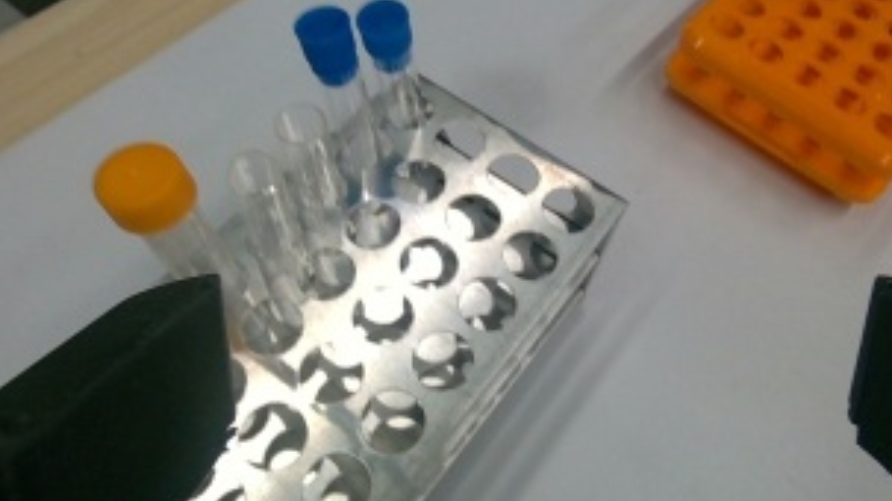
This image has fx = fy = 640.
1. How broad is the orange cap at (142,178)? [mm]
19 mm.
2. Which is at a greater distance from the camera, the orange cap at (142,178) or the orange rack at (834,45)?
The orange rack.
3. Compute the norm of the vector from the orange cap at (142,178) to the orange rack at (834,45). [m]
0.316 m.
